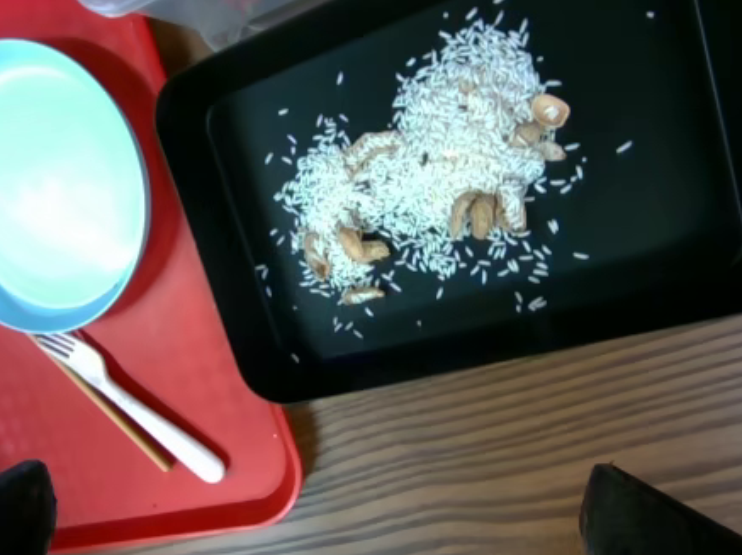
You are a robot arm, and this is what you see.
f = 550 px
> How long is a straight line from the fingertips to the black tray seen at x=690, y=213? (in centimetres) Roughly is fine. Just the number.
25
> How long is a straight line from the fingertips to the chopstick seen at x=128, y=430? (in centimetres) Roughly is fine. Just the number.
32
> How long is a straight line from the fingertips to the fork seen at x=60, y=345? (in centimetres) Roughly is fine. Just the number.
34
